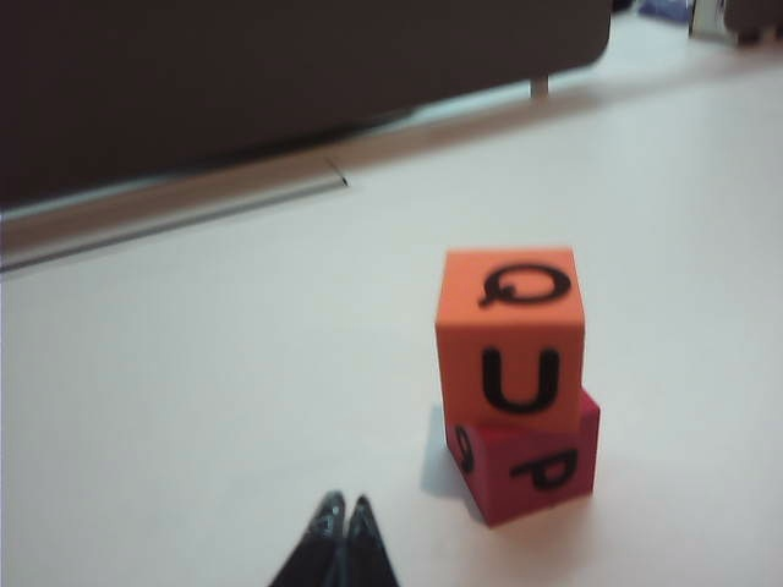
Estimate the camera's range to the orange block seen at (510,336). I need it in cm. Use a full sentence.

The orange block seen at (510,336) lies at roughly 19.8 cm from the camera.

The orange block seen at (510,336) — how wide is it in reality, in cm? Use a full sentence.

Width-wise, the orange block seen at (510,336) comes in at 5.1 cm.

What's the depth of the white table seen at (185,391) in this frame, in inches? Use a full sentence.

Measured from the camera, the white table seen at (185,391) is 13.6 in away.

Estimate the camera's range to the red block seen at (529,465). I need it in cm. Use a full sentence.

The z-distance from the camera to the red block seen at (529,465) is 22.9 cm.

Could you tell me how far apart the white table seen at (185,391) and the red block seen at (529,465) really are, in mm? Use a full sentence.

The real-world distance between the white table seen at (185,391) and the red block seen at (529,465) is approximately 219 mm.

